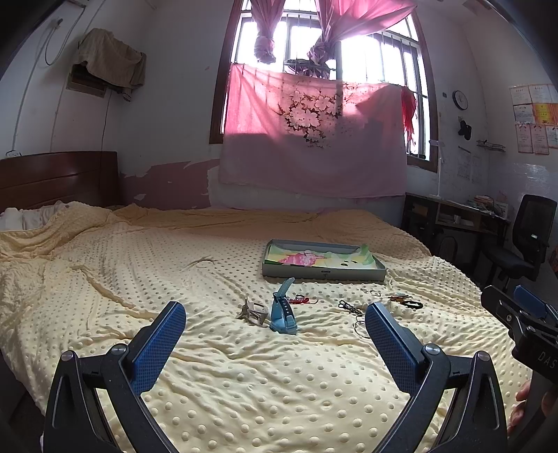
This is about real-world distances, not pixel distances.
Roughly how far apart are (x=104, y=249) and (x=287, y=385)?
727 mm

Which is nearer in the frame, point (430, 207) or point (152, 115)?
point (430, 207)

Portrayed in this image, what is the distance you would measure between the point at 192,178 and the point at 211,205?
0.816 feet

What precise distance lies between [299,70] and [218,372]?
5.745ft

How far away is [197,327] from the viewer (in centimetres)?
31.7

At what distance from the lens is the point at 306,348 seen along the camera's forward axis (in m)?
0.290

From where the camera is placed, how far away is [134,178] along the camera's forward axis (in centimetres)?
144.4

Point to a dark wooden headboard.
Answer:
(56, 176)

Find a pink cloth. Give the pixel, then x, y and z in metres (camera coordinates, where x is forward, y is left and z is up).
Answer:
(314, 139), at (1.322, -0.258, 0.701)

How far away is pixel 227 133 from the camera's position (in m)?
1.332

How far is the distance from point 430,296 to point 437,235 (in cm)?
89.9

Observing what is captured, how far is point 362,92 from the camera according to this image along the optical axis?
1.195 metres

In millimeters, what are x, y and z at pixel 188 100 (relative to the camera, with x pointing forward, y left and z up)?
(1252, 659, 1070)

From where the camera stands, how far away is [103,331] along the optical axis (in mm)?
240

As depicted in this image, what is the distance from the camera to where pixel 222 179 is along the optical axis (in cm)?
142.6

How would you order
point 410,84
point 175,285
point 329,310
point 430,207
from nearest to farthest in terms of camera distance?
point 329,310 < point 175,285 < point 430,207 < point 410,84

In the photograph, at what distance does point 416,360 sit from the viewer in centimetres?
5.6

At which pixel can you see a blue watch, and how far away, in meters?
(281, 312), 0.369 meters

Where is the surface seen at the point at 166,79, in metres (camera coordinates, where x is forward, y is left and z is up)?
(1.179, 0.878, 1.318)

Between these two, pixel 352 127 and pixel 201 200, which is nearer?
pixel 352 127
